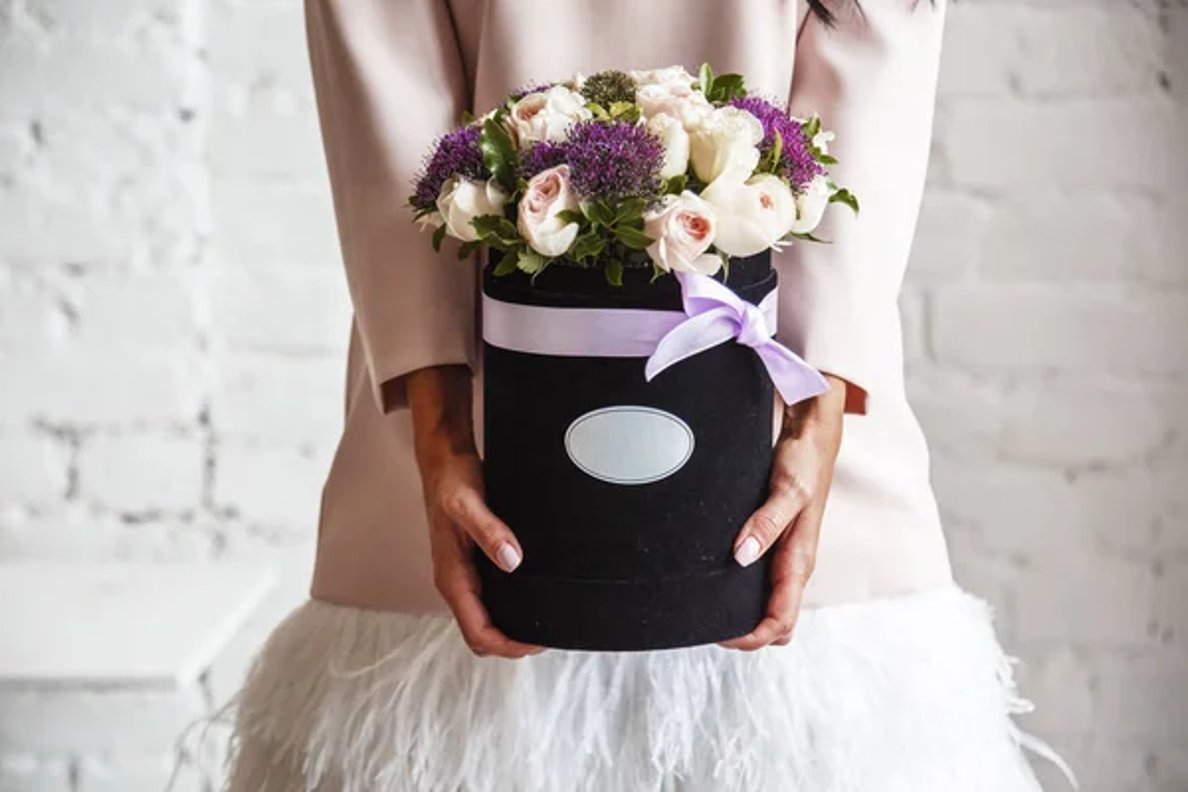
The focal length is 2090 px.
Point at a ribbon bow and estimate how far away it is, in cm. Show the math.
Location: (735, 325)
Edges: (686, 313), (828, 385)
Span in pixels = √((828 - 686)² + (385 - 313)²) = 159 px
Actual span ≈ 9.6 cm
Depth = focal length · actual span / span in pixels = 2090 · 9.6 / 159 = 126.2 cm
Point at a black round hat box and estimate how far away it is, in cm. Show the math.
Location: (626, 525)
Edges: (626, 272), (626, 648)
Span in pixels = 648 - 272 = 376 px
Actual span ≈ 23.1 cm
Depth = focal length · actual span / span in pixels = 2090 · 23.1 / 376 = 128.4 cm
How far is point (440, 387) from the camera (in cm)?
145.9
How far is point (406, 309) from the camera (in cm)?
145.4
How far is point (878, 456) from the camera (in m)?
1.54
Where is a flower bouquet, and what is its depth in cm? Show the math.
Location: (628, 343)
Edges: (624, 648), (636, 74)
Span in pixels = √((636 - 624)² + (648 - 74)²) = 574 px
Actual span ≈ 35.0 cm
Depth = focal length · actual span / span in pixels = 2090 · 35.0 / 574 = 127.4 cm
